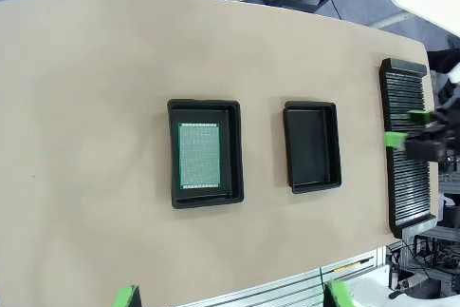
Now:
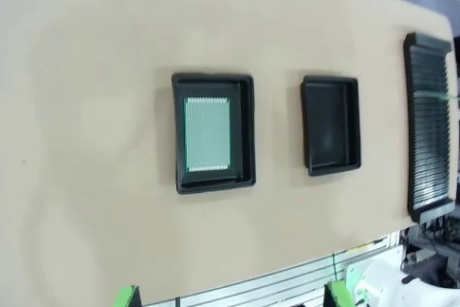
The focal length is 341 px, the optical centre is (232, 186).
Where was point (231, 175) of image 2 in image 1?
[222, 192]
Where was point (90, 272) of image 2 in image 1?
[91, 281]
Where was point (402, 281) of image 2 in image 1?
[389, 297]
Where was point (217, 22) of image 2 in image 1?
[207, 55]
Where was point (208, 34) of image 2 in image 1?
[198, 66]
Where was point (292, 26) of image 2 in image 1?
[274, 57]
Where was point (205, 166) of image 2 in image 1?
[197, 184]
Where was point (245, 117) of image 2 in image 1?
[232, 139]
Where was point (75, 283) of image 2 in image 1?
[76, 292]
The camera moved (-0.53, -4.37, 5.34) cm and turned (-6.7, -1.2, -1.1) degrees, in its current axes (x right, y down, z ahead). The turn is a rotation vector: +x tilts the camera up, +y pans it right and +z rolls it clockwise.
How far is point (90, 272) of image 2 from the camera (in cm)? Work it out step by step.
In image 1: (91, 281)
Lens distortion: too large to triangulate
Estimated depth ≈ 52.1 cm
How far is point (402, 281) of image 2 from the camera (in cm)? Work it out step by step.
In image 1: (389, 297)
Lens distortion: too large to triangulate
Estimated depth ≈ 85.3 cm
